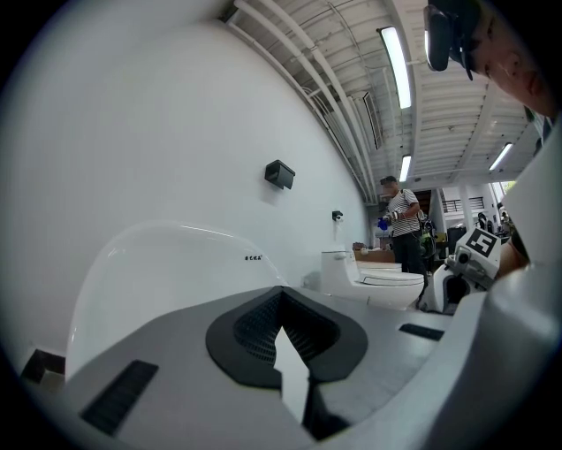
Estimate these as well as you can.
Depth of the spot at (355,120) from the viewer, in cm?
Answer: 170.5 centimeters
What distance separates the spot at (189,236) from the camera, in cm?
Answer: 23.9 centimeters
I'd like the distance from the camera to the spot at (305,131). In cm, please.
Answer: 128.6 centimeters
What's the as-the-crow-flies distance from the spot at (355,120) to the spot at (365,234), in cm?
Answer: 267.4 centimeters
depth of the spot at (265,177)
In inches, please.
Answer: 31.7 inches
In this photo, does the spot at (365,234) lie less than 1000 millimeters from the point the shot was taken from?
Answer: No
